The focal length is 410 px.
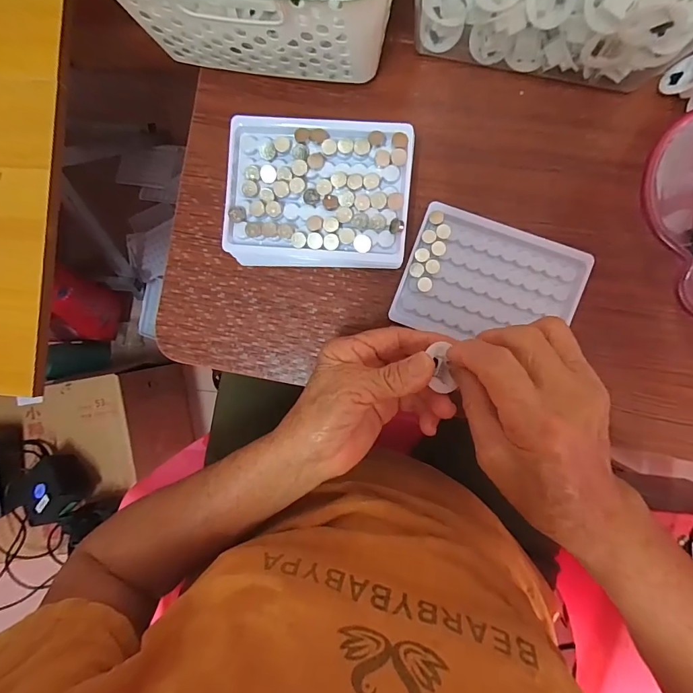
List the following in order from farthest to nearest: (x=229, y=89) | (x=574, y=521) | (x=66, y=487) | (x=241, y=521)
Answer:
(x=66, y=487) → (x=229, y=89) → (x=241, y=521) → (x=574, y=521)

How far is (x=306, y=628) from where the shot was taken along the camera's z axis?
0.742ft

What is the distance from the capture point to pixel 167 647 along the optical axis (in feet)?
0.747

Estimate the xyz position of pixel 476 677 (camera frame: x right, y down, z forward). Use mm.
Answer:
(66, 170, 219)

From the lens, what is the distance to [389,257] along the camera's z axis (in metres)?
0.286

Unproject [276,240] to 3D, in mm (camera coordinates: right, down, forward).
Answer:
(-51, -77, 287)

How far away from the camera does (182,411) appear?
842 mm

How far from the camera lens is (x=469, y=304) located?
0.317 m

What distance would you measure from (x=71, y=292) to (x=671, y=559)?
863 mm

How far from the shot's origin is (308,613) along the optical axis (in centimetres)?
23.4

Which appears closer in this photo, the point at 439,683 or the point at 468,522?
the point at 439,683

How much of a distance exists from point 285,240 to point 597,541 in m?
0.256

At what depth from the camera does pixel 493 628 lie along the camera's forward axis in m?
0.250

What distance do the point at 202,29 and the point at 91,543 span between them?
1.229 ft

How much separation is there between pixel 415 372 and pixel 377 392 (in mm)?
27

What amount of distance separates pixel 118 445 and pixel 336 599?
567 mm

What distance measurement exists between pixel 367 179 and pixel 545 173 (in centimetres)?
14.8

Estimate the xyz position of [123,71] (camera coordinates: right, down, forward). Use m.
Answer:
(-0.413, -0.509, 0.713)

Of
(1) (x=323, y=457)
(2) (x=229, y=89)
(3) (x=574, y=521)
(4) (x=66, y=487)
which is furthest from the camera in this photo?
(4) (x=66, y=487)

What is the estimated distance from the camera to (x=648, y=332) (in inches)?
12.42

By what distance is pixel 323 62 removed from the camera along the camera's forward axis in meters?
0.283

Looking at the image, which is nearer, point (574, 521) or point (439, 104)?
point (574, 521)

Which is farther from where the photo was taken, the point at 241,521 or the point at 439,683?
the point at 241,521
